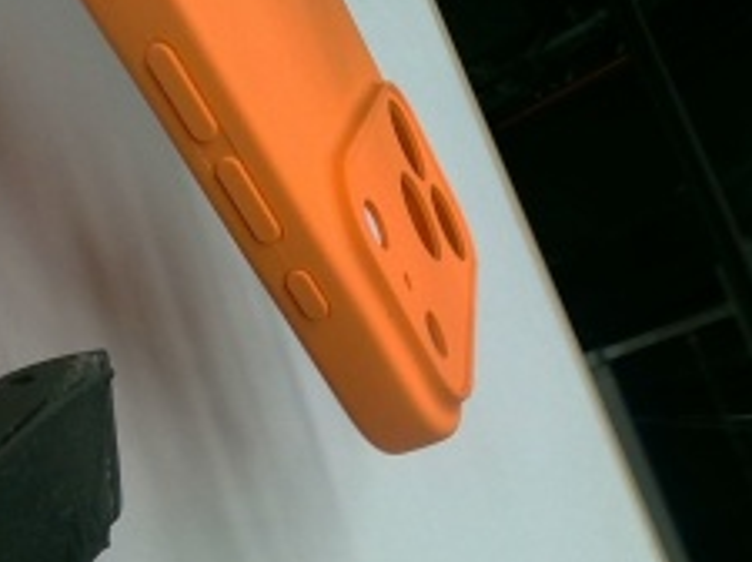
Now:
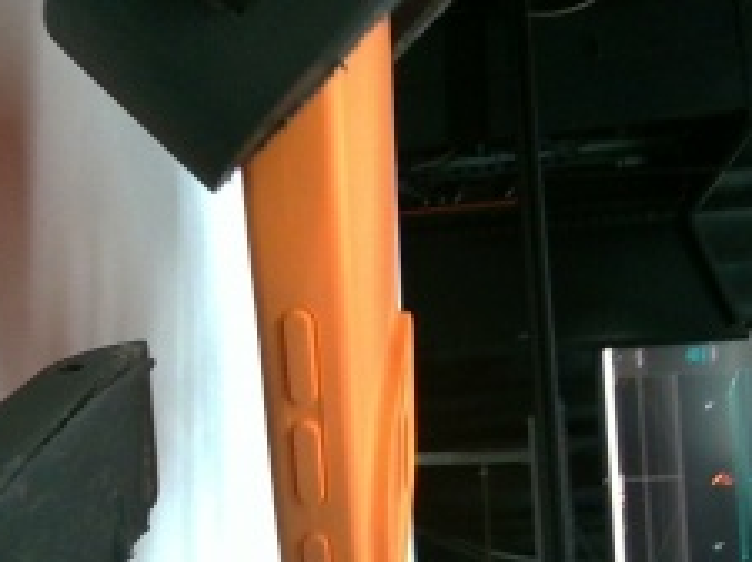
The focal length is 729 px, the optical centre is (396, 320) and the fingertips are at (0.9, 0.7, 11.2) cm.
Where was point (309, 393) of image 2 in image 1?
[209, 127]
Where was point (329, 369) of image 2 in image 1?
[216, 98]
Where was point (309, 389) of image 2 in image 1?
[207, 124]
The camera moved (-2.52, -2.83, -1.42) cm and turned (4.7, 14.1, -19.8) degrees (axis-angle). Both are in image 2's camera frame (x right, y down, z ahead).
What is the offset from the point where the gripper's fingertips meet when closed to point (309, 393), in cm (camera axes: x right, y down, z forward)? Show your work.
In image 1: (209, 127)
Lens distortion: small
Corrected for the turn = (209, 127) rotated by (-4.7, -14.1, 19.8) degrees = (86, 88)
Shift in y = 88 - 393 = -305 px
Pixels from centre = 88 - 320 = -232 px
Depth = (focal length × move down - pixels from centre × move ahead) / shift = (729 × (-2.83) - (-232) × (-1.42)) / (-305) = (-2063.07 - 329.44) / (-305) = -2392.51 / (-305) = 7.8 cm
Right of the camera = (x - centre x) × depth / focal length = (309 - 396) × 7.8 / 729 = -0.9 cm
Down from the camera = (y - centre y) × depth / focal length = (393 - 320) × 7.8 / 729 = 0.8 cm
From the fingertips = (right, down, depth) - fingertips = (-0.9, 0.8, 7.8) - (0.9, 0.7, 11.2) = (-1.8, 0.1, -3.4) cm
Between the fingers? maybe
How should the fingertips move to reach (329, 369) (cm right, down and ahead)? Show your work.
In image 1: (216, 98)
Lens distortion: small
Corrected for the turn = (216, 98) rotated by (-4.7, -14.1, 19.8) degrees = (105, 64)
Shift in y = 64 - 369 = -305 px
Pixels from centre = 64 - 320 = -256 px
Depth = (focal length × move down - pixels from centre × move ahead) / shift = (729 × (-2.83) - (-256) × (-1.42)) / (-305) = (-2063.07 - 363.52) / (-305) = -2426.59 / (-305) = 8.0 cm
Right of the camera = (x - centre x) × depth / focal length = (329 - 396) × 8.0 / 729 = -0.7 cm
Down from the camera = (y - centre y) × depth / focal length = (369 - 320) × 8.0 / 729 = 0.5 cm
From the fingertips = (right, down, depth) - fingertips = (-0.7, 0.5, 8.0) - (0.9, 0.7, 11.2) = (-1.6, -0.2, -3.2) cm
Between the fingers? maybe
